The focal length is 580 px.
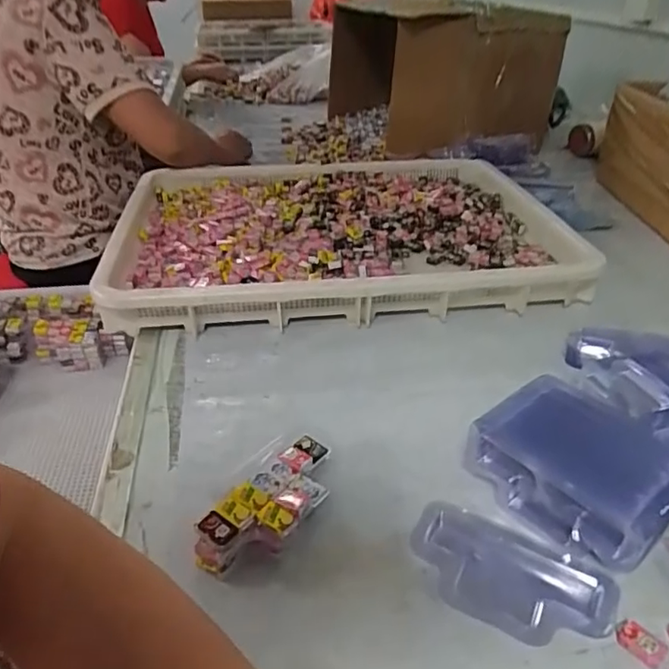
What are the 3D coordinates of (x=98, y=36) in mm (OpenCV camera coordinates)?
(-363, -459, 892)

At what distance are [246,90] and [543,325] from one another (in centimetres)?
129.3

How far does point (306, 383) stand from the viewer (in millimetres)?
619

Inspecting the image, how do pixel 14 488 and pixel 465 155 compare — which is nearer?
pixel 14 488

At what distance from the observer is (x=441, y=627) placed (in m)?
0.388

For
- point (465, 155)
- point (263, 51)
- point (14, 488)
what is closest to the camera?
point (14, 488)

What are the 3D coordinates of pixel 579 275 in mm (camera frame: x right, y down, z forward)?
(305, -73, 719)

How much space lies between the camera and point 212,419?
586 millimetres

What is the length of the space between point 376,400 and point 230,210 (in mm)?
461

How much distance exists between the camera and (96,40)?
0.885 m

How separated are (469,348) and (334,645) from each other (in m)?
0.379

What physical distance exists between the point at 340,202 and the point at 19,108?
0.542 metres

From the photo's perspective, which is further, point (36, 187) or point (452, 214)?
point (36, 187)

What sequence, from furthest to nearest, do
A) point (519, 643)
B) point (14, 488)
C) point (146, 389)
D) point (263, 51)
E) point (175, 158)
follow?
point (263, 51) > point (175, 158) > point (146, 389) > point (519, 643) > point (14, 488)

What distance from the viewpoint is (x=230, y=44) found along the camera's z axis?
2.041 m

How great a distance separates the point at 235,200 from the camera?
3.082 ft

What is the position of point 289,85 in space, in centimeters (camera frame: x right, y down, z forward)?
(-13.4, -74.0, 171.8)

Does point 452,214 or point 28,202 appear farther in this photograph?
point 28,202

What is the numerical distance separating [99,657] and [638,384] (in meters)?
0.454

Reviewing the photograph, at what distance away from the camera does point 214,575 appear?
0.416 meters

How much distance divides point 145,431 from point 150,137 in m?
0.599

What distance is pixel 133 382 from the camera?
63.3 cm

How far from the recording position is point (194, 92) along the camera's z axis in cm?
179.4
